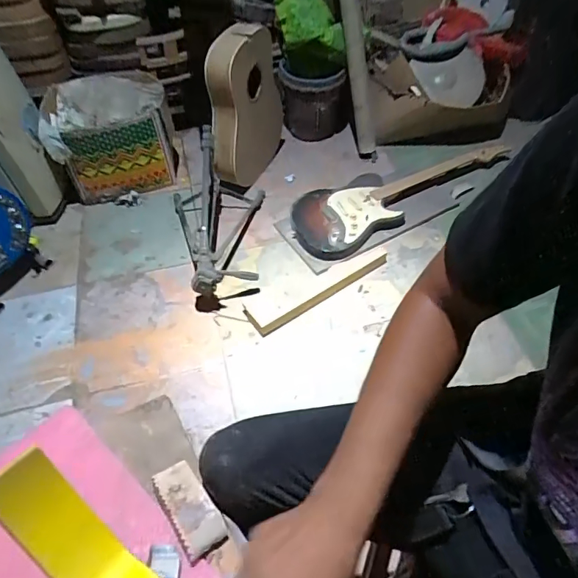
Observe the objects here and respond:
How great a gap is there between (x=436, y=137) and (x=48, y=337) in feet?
5.046

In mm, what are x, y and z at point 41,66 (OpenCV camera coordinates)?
(-847, -762, 1543)

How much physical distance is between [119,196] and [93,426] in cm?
111.6

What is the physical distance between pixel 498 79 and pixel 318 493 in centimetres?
190.8

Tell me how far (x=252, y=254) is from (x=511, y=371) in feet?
2.756

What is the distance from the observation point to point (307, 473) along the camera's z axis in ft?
1.745

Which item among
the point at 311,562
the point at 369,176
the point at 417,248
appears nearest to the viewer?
the point at 311,562

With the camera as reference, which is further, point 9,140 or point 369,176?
point 369,176

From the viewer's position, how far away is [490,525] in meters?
0.429

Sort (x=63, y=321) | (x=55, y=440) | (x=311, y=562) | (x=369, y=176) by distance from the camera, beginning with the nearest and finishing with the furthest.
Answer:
(x=311, y=562), (x=55, y=440), (x=63, y=321), (x=369, y=176)

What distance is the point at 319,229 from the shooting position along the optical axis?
1.445 metres

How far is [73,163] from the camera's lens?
4.860 feet

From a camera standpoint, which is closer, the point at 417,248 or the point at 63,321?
the point at 63,321

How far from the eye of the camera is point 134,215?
157.3 cm

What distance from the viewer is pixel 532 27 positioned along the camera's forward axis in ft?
5.758

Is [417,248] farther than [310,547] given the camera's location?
Yes

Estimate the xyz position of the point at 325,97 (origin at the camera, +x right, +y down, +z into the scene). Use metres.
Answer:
(0.140, -0.735, 1.729)

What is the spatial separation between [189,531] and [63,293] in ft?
3.261

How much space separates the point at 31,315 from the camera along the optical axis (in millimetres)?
1303

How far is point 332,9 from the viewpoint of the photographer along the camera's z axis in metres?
1.545

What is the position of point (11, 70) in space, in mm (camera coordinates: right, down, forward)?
(-904, -710, 1467)

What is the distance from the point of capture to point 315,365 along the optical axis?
49.07 inches

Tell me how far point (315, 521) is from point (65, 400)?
3.274 ft
